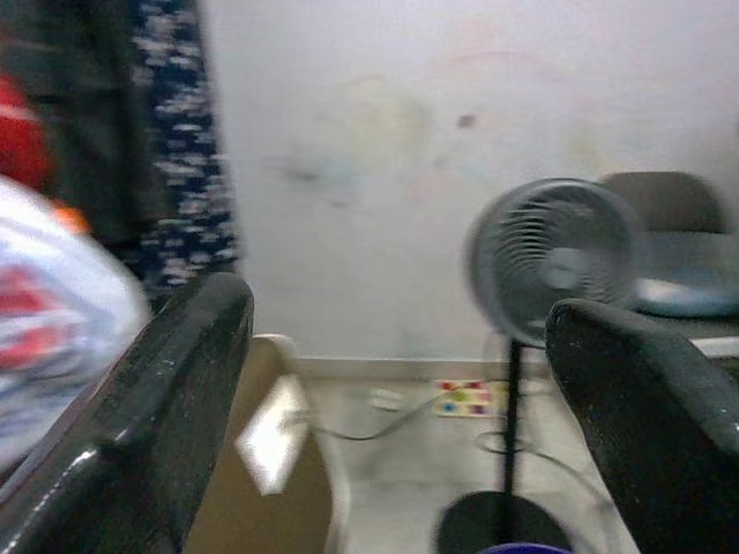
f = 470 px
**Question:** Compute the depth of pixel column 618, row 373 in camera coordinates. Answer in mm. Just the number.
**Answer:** 77

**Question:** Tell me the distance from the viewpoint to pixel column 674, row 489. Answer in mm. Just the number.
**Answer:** 64

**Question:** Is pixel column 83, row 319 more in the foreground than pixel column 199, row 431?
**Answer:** nope

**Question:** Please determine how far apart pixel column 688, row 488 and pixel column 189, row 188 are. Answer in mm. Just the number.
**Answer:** 1186

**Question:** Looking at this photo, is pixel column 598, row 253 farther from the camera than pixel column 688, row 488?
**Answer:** yep

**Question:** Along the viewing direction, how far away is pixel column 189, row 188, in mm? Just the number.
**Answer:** 1120

